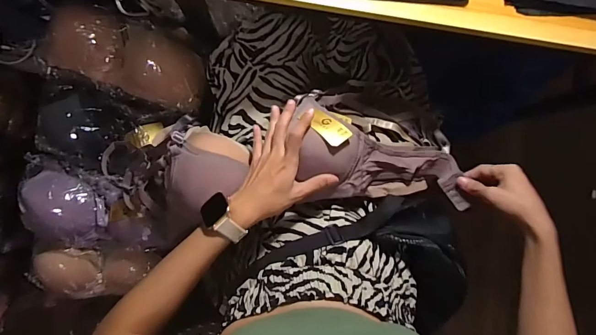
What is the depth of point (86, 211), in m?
0.573
